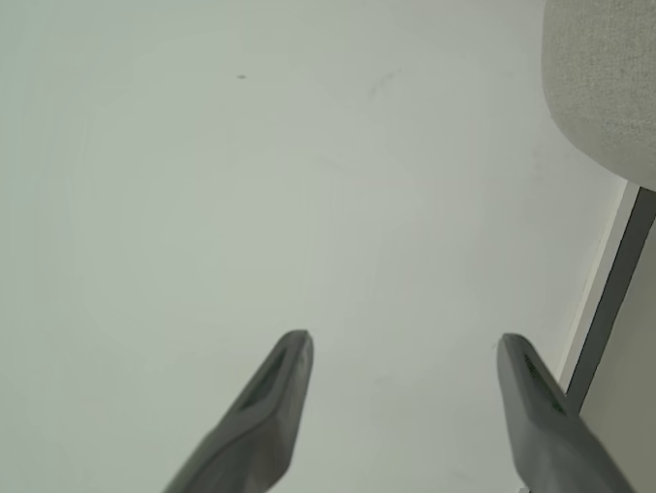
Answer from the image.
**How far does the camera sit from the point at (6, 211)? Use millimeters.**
667 mm

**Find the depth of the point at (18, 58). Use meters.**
0.613 m

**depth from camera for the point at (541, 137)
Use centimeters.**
62.3 cm

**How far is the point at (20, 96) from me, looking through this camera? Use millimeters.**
626 mm

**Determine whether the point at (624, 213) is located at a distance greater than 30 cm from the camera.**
yes

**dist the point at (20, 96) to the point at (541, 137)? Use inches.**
25.0 in

